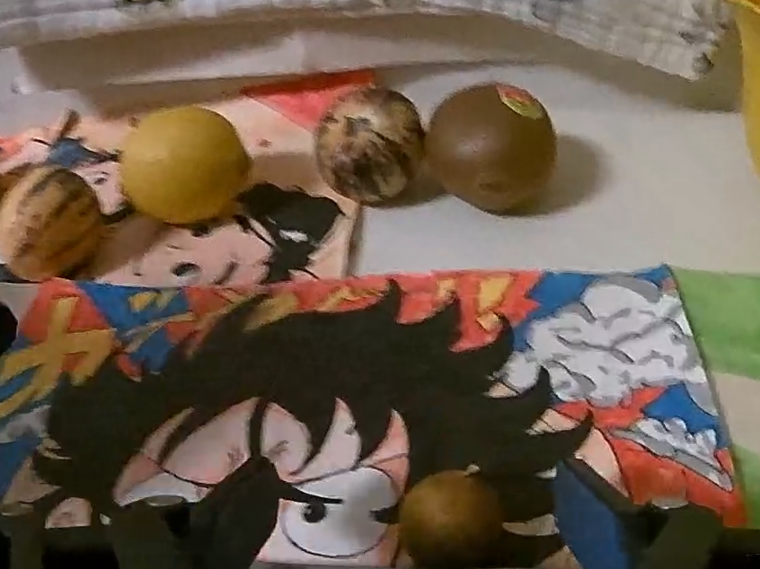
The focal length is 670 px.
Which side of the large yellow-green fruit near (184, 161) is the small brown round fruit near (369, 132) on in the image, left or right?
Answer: right
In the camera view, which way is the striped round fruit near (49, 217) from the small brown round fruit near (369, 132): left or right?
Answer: left
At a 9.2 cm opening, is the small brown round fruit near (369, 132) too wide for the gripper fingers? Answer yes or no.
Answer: no
